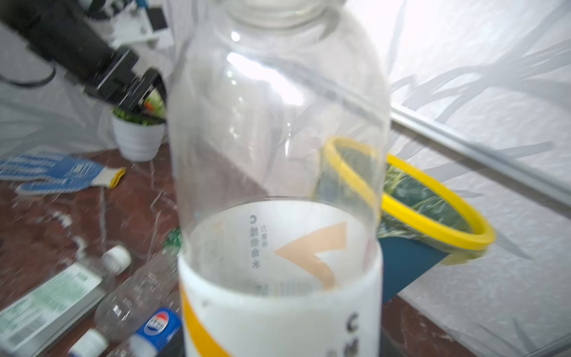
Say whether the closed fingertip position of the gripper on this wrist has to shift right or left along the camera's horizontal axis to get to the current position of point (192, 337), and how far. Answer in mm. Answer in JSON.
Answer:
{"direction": "left", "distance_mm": 26}

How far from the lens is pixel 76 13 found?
222 millimetres

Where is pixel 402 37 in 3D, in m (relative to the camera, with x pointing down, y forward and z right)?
(-0.304, 0.459, 0.285)

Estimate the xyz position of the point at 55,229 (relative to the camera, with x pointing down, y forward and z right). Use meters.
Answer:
(0.086, 0.371, -0.412)

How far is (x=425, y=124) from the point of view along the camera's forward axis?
0.456 metres

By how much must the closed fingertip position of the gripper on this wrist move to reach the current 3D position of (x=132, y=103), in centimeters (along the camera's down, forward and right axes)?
(-14.0, 15.7, -18.1)

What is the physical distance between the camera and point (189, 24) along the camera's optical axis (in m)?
0.676

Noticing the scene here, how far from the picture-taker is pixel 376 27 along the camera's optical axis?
47.9cm

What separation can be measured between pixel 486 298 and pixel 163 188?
2.837ft

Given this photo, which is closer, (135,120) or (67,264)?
(67,264)

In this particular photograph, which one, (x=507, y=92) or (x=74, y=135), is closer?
(x=507, y=92)

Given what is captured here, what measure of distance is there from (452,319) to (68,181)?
1009 millimetres

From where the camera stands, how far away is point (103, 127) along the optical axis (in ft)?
2.046

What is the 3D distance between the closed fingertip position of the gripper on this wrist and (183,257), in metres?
0.050

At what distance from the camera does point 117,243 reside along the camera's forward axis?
0.392 metres

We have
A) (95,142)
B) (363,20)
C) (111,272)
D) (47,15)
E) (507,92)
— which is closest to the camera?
(47,15)

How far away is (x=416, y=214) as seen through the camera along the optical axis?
0.235 meters

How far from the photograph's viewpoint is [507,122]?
40.4cm

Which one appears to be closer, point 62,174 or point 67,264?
point 67,264

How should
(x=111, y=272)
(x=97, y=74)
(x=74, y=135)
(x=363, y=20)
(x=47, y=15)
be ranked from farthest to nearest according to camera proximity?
(x=74, y=135) → (x=363, y=20) → (x=111, y=272) → (x=97, y=74) → (x=47, y=15)

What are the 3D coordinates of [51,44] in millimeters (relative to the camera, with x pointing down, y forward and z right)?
(-133, 210, -237)

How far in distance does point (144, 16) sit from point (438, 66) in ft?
1.831

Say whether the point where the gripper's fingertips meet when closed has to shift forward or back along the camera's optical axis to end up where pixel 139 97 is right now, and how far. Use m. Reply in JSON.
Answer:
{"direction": "forward", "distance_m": 0.161}

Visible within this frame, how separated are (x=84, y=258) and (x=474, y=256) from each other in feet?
1.970

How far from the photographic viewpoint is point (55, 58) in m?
0.219

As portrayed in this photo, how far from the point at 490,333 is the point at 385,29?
2.454 feet

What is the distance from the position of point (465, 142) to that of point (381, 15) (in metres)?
0.328
